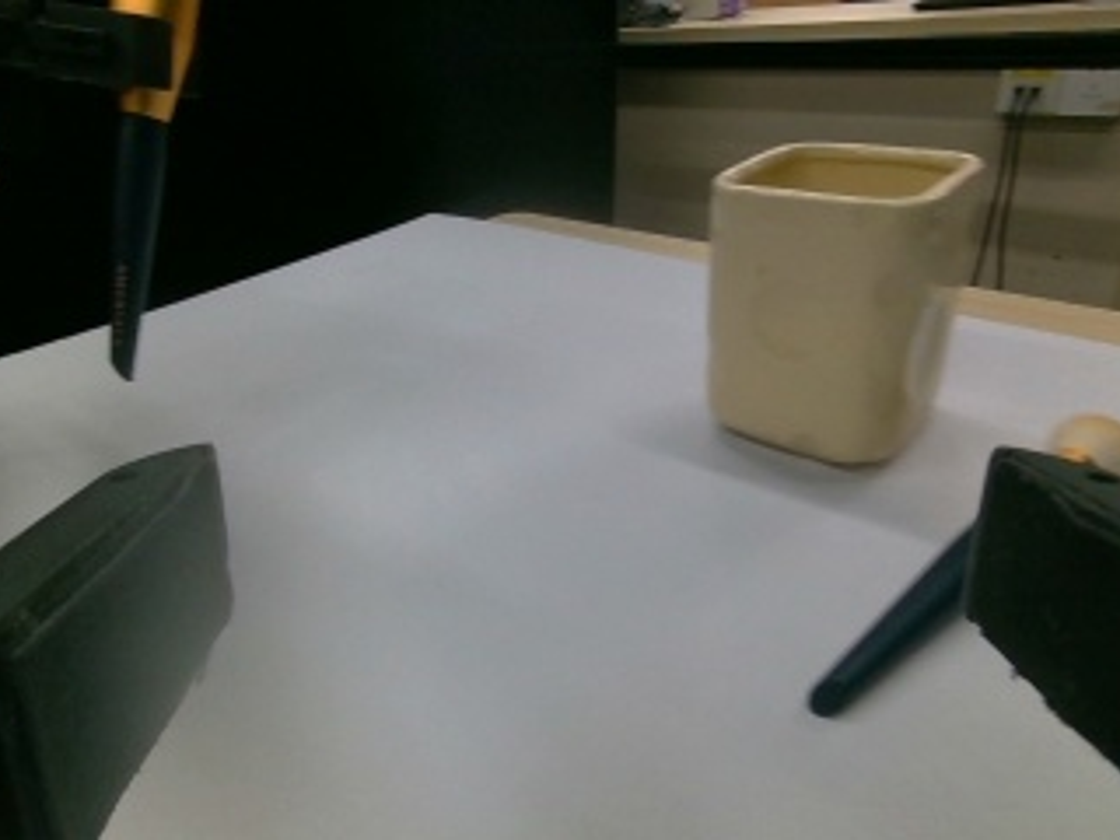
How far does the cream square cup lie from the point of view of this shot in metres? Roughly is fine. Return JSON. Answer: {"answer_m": 0.25}
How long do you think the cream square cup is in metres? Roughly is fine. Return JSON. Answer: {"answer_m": 0.13}
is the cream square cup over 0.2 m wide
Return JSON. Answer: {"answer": false}
